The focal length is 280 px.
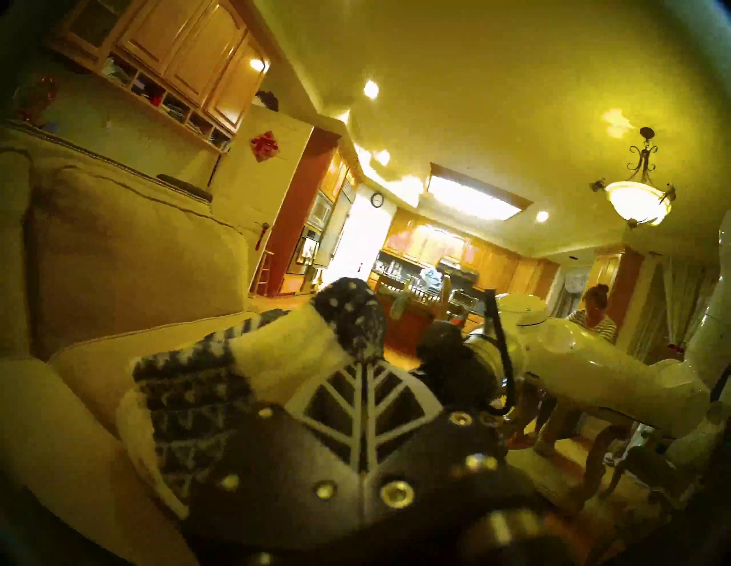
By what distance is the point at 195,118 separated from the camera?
6.246 ft

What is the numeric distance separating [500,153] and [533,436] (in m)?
2.912

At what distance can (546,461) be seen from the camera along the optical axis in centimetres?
176.4

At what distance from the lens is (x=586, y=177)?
8.552ft

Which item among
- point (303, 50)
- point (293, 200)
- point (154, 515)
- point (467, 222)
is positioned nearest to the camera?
point (154, 515)

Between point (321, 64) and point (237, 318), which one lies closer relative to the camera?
point (237, 318)

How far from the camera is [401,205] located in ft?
18.894

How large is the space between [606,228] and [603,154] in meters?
1.728

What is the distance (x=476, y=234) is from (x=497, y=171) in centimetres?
237.5

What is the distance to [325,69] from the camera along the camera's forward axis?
2.691 meters

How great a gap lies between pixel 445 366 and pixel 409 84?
9.961ft

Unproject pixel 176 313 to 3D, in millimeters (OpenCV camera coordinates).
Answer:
(-385, 62, 533)

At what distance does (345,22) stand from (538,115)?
5.973 ft

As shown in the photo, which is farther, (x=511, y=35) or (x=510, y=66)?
(x=510, y=66)

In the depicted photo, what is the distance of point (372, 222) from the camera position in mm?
5687

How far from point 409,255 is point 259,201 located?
12.360 feet

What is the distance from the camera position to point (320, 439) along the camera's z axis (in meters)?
0.070

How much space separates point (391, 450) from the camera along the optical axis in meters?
0.067

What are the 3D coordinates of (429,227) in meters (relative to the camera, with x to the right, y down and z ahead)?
(1.376, -1.186, 5.809)

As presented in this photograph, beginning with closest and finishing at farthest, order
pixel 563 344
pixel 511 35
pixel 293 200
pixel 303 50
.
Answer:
1. pixel 563 344
2. pixel 511 35
3. pixel 303 50
4. pixel 293 200

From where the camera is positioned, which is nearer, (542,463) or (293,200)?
(542,463)

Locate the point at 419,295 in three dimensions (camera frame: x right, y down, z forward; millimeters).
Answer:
(801, 176, 4029)

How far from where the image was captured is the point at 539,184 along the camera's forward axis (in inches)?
126.38
